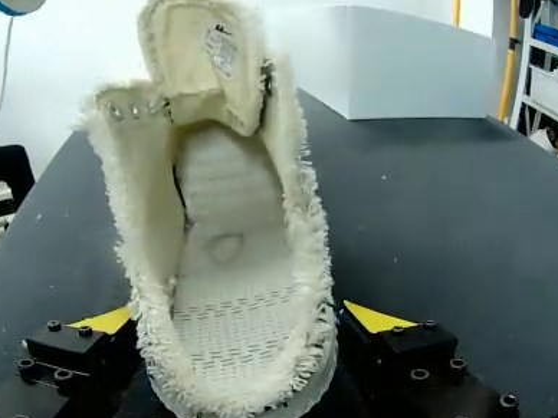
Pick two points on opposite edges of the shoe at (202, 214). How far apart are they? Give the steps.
Real size ≈ 7.1 cm
Endpoints: (119, 234), (315, 188)
Apparent size = √((315 - 119)² + (234 - 188)²) = 201 px
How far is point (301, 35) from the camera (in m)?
0.421
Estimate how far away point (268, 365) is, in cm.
10.1
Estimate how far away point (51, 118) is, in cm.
133.6
